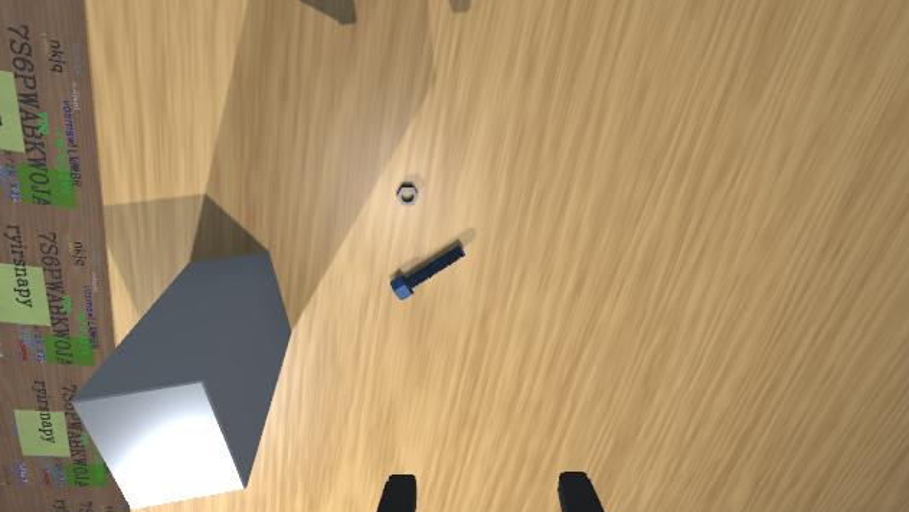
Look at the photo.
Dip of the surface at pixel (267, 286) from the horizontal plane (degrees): 90
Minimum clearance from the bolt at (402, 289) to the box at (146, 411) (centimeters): 7.8
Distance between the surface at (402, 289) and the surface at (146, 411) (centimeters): 17.3
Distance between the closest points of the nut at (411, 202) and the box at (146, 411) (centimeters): 9.7
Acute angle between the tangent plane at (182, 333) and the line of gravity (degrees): 0
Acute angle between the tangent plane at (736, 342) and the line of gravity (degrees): 90
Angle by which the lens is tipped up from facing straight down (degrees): 25
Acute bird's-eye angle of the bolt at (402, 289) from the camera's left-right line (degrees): 31
